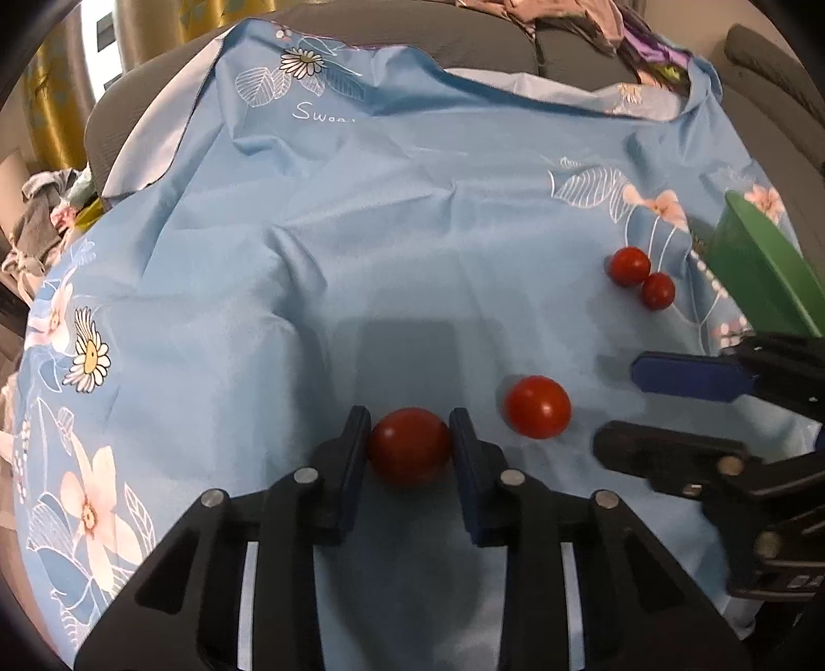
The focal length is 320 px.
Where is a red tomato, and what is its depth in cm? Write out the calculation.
Pixel: (411, 443)
Edges: (382, 419), (436, 474)
Span in the image = √((436 - 382)² + (474 - 419)²) = 77 px
Real span ≈ 2.7 cm
Depth = focal length · real span / span in the image = 320 · 2.7 / 77 = 11.2 cm
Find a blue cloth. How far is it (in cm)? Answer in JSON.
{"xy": [385, 232], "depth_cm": 18.0}
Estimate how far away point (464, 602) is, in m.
0.090
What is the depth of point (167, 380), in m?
0.128
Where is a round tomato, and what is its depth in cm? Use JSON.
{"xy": [628, 266], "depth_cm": 17.1}
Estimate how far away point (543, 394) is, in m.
0.118
